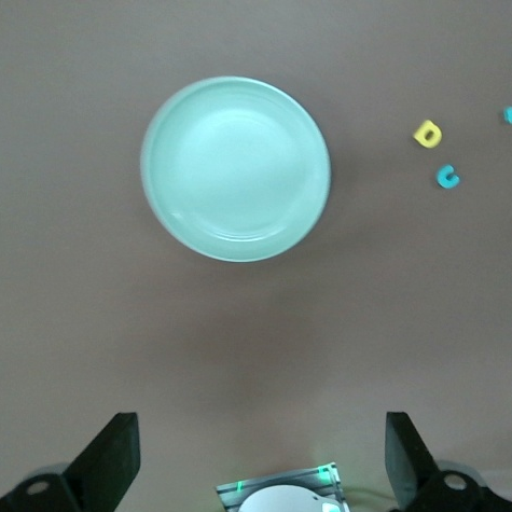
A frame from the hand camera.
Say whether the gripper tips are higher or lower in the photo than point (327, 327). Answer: lower
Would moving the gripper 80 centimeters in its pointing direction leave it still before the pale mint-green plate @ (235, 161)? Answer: no
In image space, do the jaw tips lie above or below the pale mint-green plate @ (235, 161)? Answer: below
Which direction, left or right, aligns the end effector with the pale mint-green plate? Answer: left
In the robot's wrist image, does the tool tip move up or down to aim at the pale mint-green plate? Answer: up
